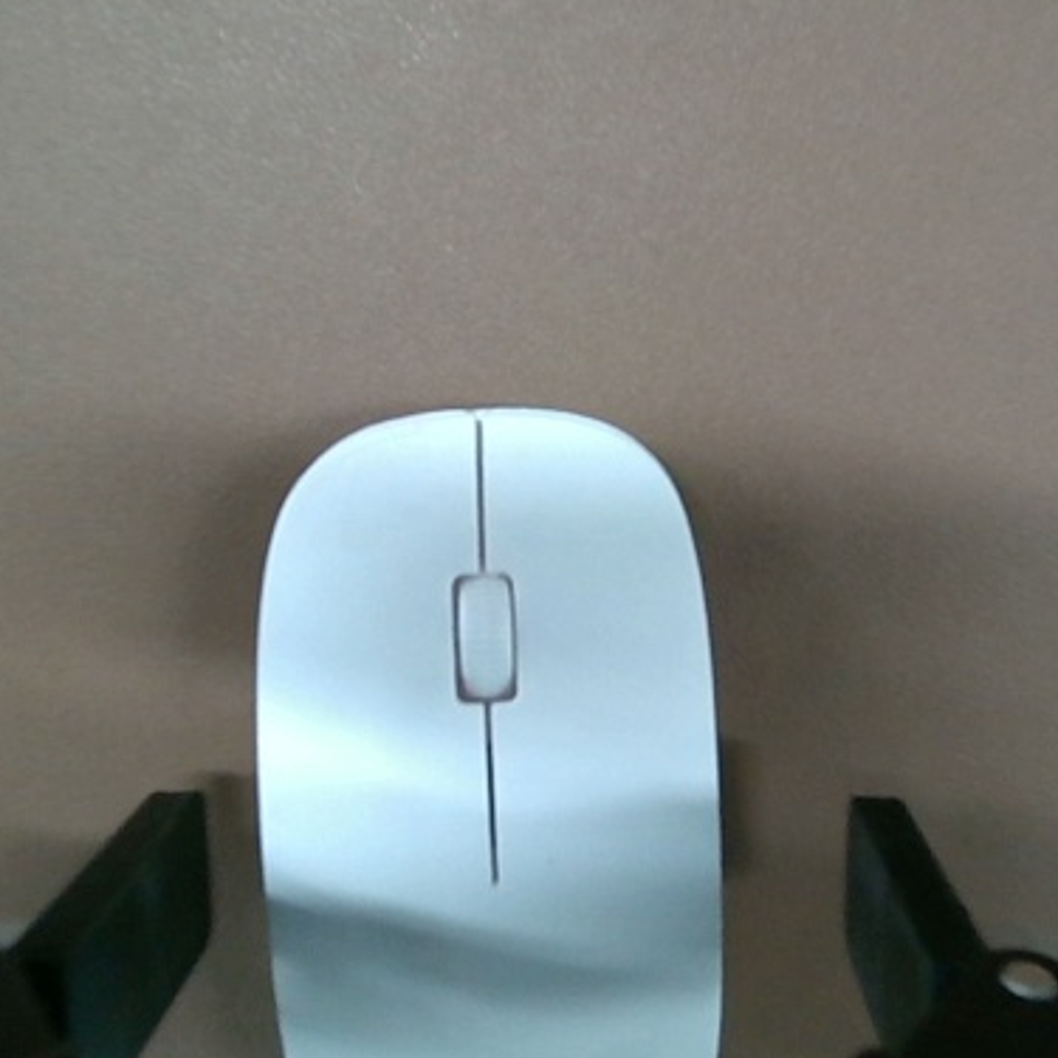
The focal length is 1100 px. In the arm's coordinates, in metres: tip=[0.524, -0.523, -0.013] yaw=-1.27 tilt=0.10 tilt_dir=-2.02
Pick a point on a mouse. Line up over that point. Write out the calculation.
Mouse: at (492, 780)
Going straight down, the gripper lands at: (529, 823)
Offset right in the image ≈ -0.005 m
Offset up in the image ≈ 0.019 m
Image right, in the arm's axes = (cos(yaw), sin(yaw)) = (cos(-1.27), sin(-1.27)) = (0.296, -0.955)
Image up, in the arm's axes = (-sin(yaw), cos(yaw)) = (0.955, 0.296)
Move = offset right × image right + offset up × image up = -0.005 × (0.296, -0.955) + 0.019 × (0.955, 0.296) = (0.017, 0.010) m
Target = tip + move = (0.524, -0.523) + (0.017, 0.010) = (0.541, -0.513) m
Distance to move = √(0.017² + 0.010²) = 0.01972 m
Lined up before moving (within 0.02 m)? 0.01972 < 0.02, so yes
